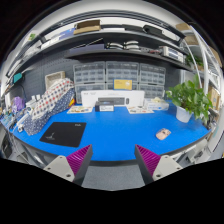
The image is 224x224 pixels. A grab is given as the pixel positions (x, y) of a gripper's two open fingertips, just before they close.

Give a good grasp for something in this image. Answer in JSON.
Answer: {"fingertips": [[155, 133], [165, 139]]}

